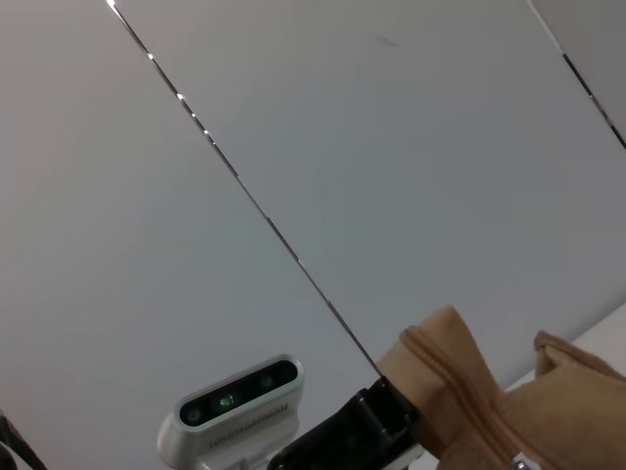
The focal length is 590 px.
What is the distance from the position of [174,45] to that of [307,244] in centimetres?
28.2

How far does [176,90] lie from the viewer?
2.304 ft

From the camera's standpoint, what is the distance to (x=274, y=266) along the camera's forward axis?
0.73 meters

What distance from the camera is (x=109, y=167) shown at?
703mm

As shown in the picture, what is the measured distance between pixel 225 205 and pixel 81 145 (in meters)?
0.18

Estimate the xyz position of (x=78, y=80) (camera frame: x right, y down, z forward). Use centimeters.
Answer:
(-27.8, -17.9, 68.9)

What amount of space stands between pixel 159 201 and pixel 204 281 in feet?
0.36

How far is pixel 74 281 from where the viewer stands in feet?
2.33

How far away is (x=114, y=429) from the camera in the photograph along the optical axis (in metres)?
0.73

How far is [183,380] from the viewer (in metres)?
0.74

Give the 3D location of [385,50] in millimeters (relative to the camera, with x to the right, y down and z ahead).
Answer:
(80, -226, 722)

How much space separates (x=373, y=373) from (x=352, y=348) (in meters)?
0.04

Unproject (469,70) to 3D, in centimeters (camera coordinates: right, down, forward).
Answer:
(18.4, -20.5, 73.5)

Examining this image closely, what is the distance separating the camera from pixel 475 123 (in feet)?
2.44

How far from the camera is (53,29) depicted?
68.1 cm

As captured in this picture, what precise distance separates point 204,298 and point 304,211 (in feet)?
0.53

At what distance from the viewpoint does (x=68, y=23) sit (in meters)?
0.68

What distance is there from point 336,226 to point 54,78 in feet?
1.22
